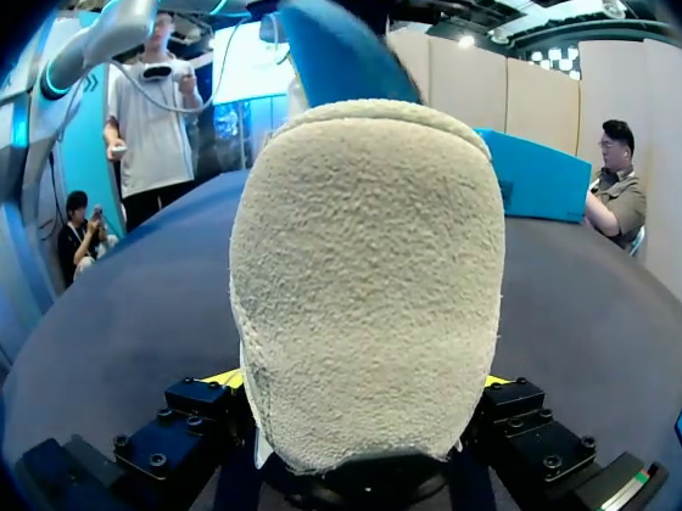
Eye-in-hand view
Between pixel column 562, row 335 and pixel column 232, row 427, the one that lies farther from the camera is pixel column 562, row 335.
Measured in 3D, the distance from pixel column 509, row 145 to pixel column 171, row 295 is 19 inches.
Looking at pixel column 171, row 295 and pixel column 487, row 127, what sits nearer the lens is pixel column 171, row 295.
